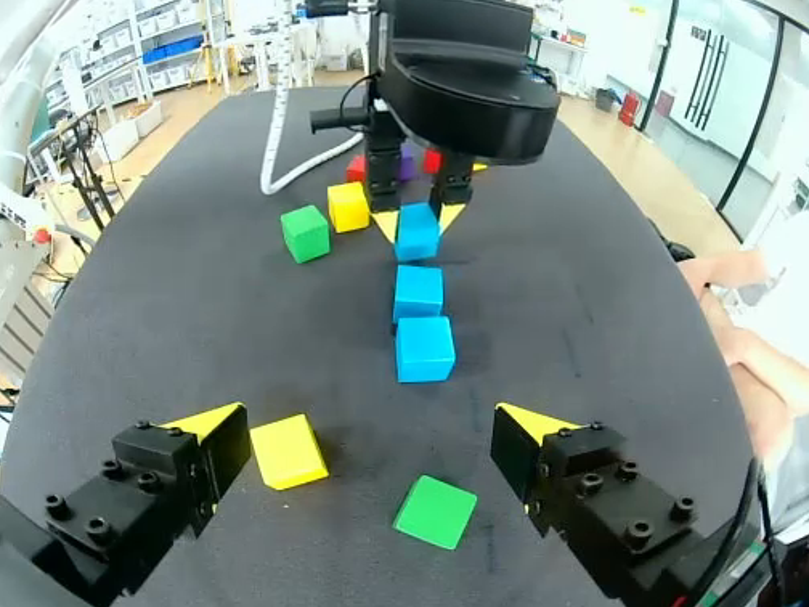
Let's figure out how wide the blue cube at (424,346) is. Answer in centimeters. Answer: About 3.2 cm, judging by the image.
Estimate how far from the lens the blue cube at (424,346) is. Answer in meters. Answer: The blue cube at (424,346) sits about 0.189 m away.
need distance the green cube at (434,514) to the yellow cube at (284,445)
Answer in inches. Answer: Around 3.0 in.
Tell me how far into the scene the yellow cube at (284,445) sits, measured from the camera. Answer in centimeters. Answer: About 14.7 cm.
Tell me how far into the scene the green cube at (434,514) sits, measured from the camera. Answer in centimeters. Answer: Roughly 12.8 cm from the viewpoint.
